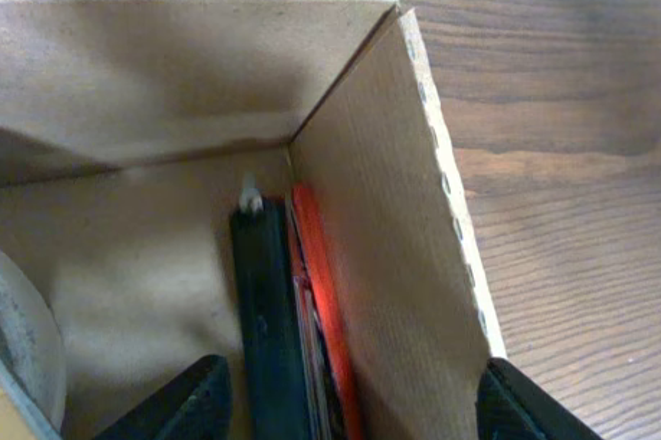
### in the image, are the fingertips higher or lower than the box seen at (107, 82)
Lower.

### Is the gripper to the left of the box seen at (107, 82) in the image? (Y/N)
N.

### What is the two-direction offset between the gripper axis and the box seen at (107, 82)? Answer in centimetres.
5.5 left, 5.3 up

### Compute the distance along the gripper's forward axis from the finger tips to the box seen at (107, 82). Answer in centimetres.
3.7

